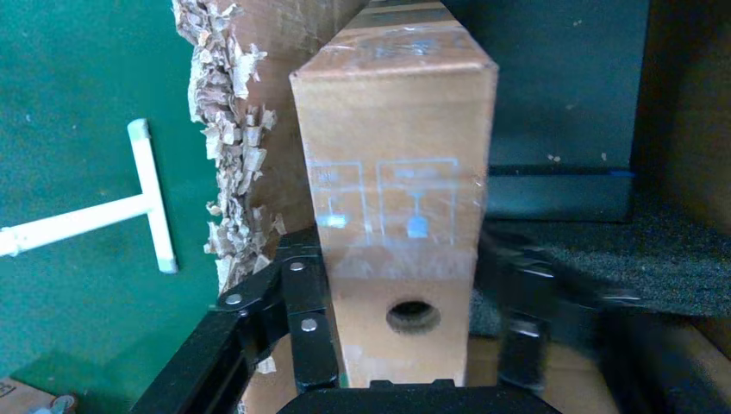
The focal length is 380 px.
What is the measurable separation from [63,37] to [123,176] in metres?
0.18

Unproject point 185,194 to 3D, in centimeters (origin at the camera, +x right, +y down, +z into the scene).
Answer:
(-23.8, -2.3, 49.2)

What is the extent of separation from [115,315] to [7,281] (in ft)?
0.73

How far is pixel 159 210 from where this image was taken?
0.51m

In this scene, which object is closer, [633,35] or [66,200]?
[633,35]

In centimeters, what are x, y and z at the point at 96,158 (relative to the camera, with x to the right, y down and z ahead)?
(-37.1, -7.3, 51.1)

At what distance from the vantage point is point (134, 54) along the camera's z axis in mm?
438

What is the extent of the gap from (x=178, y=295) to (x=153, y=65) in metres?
0.32

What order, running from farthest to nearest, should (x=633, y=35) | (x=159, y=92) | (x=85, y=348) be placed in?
(x=85, y=348), (x=159, y=92), (x=633, y=35)

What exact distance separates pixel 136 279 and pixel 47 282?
0.633 feet

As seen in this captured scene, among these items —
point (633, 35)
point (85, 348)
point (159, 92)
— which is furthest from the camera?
point (85, 348)

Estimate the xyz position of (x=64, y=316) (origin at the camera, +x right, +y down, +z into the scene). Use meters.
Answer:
(-0.527, 0.184, 0.648)

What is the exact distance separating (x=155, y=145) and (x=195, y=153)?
0.06 metres

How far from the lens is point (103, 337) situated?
0.64 meters

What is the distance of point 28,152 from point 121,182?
159mm

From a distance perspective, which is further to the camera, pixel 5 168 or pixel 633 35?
pixel 5 168

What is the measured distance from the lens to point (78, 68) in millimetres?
465

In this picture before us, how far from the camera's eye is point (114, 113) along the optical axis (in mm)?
477

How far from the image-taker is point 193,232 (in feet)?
1.68

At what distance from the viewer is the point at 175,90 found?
0.44 metres

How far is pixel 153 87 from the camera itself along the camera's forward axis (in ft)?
1.47

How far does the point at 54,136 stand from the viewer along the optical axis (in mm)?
518
